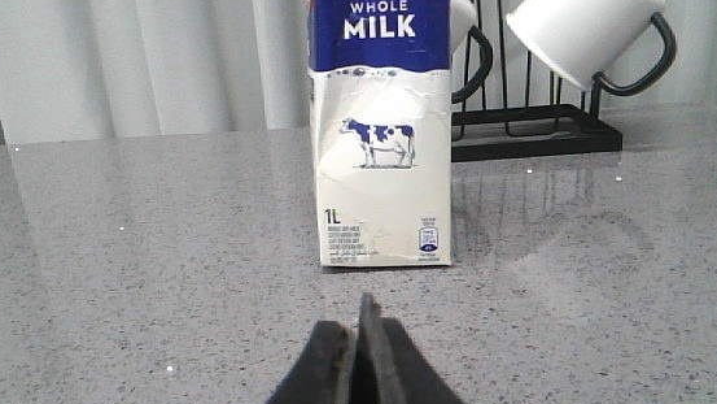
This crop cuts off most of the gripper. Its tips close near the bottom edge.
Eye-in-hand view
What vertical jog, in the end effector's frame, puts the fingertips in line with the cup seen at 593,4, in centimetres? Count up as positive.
5.4

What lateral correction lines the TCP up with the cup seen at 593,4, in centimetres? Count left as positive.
-18.4

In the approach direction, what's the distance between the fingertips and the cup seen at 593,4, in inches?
15.9

